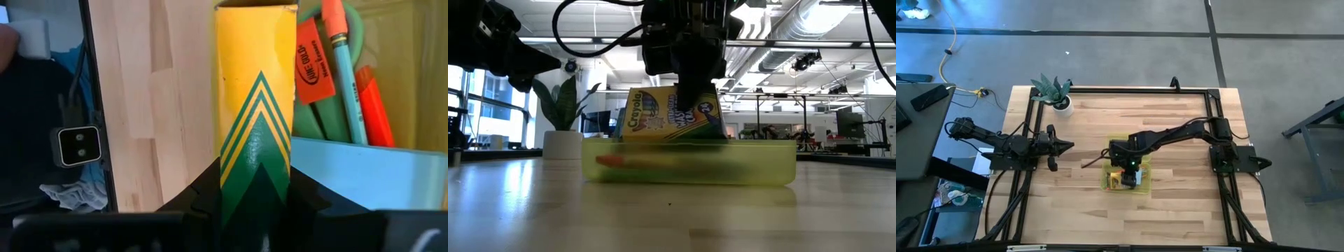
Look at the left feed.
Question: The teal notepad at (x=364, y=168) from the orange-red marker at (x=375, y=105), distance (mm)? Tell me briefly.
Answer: I get 36 millimetres.

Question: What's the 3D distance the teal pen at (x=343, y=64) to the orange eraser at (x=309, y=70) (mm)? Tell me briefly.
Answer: Approximately 18 millimetres.

